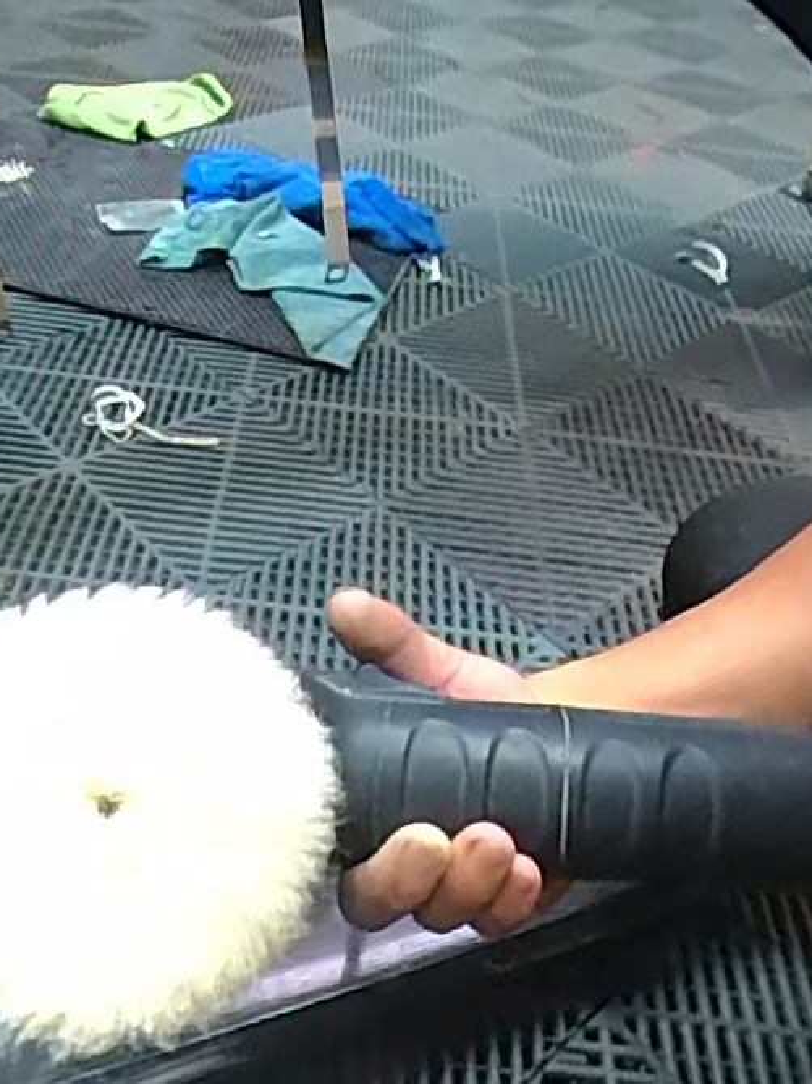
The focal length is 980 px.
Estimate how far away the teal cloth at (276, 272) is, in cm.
113.8
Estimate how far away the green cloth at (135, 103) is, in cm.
148.8
